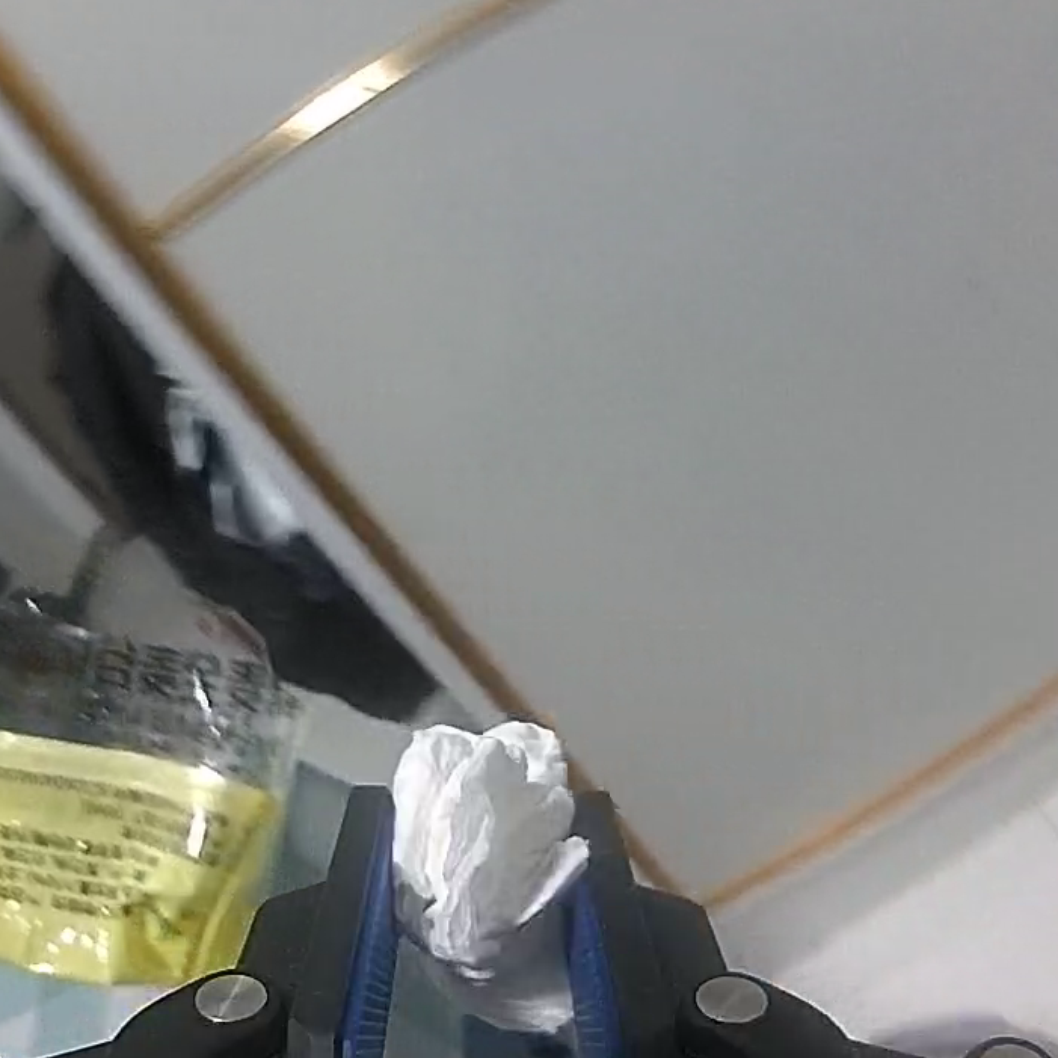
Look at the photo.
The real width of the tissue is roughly 2.2 centimetres.
